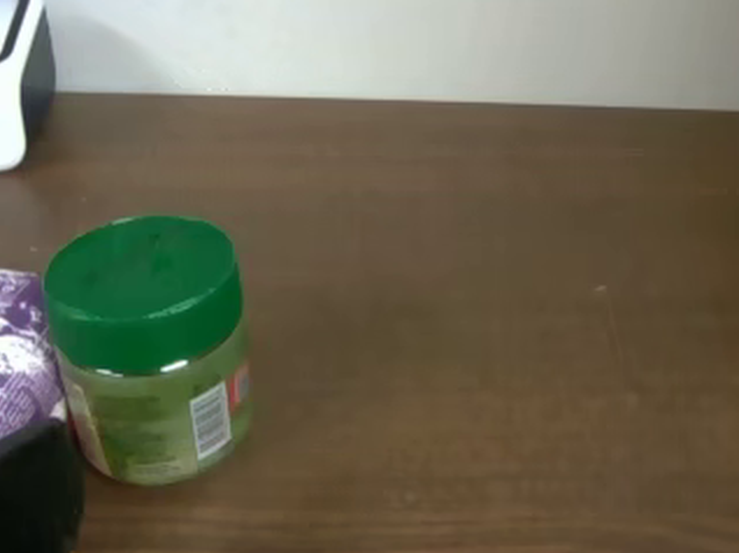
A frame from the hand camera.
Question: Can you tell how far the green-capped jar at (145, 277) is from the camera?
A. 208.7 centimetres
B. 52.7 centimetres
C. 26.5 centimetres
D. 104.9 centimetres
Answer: C.

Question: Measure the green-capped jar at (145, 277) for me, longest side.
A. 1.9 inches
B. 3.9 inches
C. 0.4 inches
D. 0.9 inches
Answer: B.

